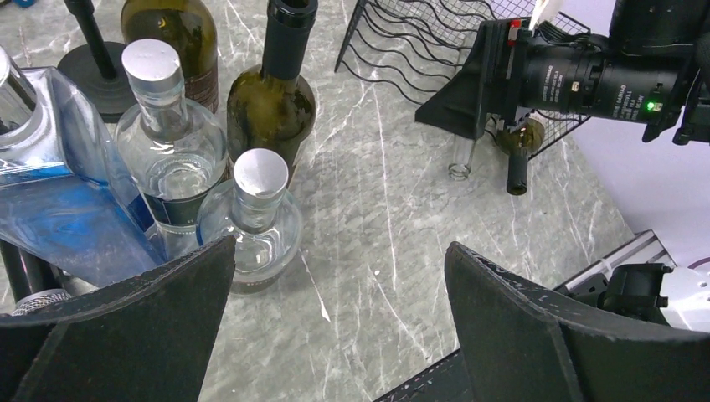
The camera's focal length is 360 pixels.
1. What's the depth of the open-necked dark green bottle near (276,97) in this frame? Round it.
28 cm
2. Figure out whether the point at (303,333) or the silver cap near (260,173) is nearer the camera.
The silver cap near (260,173)
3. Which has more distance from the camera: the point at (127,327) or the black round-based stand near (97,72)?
The black round-based stand near (97,72)
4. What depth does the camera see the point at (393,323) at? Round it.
46 cm
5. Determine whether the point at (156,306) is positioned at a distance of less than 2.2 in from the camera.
No
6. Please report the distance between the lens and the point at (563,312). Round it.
8 cm
